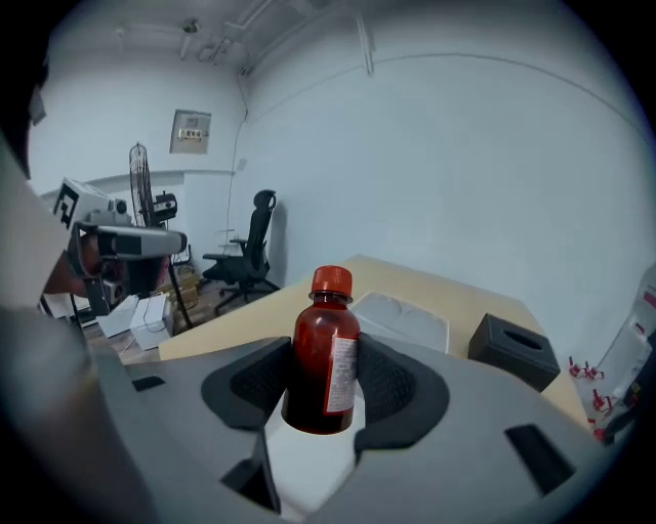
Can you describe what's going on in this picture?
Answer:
A gripper's dark fingers are around a reddish-brown bottle with a red cap, near a light wooden table in a white-walled room with an office chair and a fan in the background.
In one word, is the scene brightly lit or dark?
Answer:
Bright
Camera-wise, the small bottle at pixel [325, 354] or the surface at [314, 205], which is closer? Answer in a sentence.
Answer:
The small bottle at pixel [325, 354] is closer to the camera.
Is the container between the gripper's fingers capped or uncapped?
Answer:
Capped
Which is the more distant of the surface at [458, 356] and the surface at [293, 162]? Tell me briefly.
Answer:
The surface at [293, 162].
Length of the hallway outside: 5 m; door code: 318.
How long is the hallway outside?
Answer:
5 m
